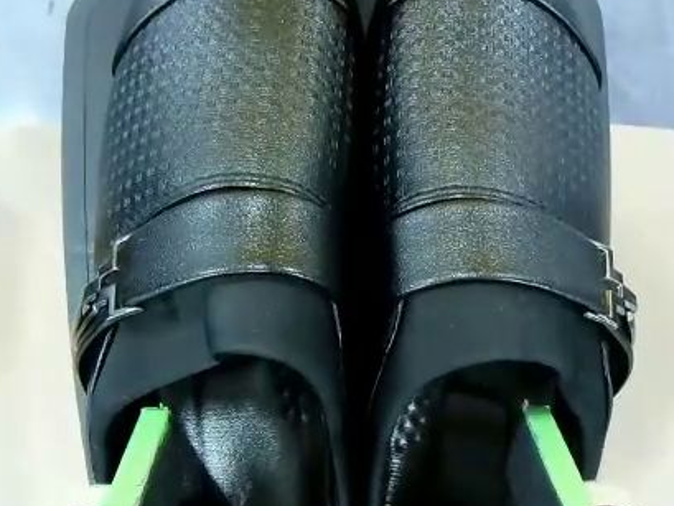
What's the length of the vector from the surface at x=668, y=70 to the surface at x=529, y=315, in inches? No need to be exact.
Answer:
My estimate is 52 inches.
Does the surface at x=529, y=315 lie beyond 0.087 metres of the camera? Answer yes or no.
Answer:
Yes.
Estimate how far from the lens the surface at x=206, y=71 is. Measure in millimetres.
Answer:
The camera is 141 millimetres from the surface at x=206, y=71.
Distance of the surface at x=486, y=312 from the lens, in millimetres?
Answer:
I'd estimate 114 millimetres.
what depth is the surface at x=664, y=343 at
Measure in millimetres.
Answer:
299 millimetres, roughly.
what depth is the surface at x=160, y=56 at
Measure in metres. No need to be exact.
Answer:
The surface at x=160, y=56 sits about 0.15 metres away.
